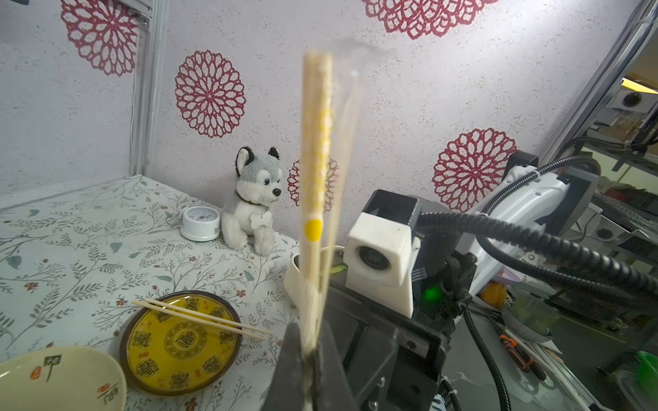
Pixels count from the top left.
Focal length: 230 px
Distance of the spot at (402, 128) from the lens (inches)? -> 23.5 inches
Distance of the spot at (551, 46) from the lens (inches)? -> 20.0 inches
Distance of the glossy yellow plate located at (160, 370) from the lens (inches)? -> 11.5 inches
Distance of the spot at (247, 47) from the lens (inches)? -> 23.3 inches
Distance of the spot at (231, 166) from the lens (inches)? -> 27.3 inches
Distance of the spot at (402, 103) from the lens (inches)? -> 22.8 inches
